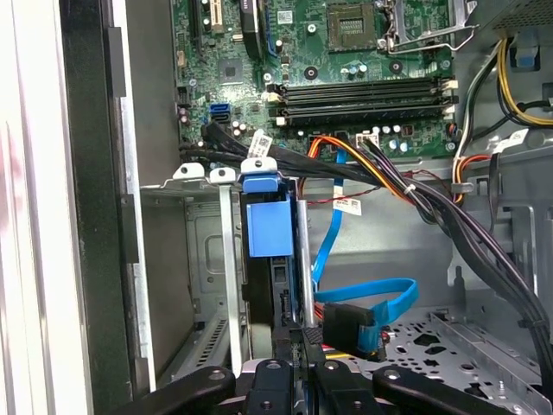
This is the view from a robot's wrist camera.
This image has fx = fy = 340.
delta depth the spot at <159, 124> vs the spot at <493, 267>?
about 0.043 metres
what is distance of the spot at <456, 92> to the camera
about 0.309 metres
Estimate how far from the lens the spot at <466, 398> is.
about 0.096 metres
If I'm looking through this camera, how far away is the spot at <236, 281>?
about 0.172 metres
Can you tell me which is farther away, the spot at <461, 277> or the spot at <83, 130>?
the spot at <461, 277>
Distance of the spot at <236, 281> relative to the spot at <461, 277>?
about 0.191 metres
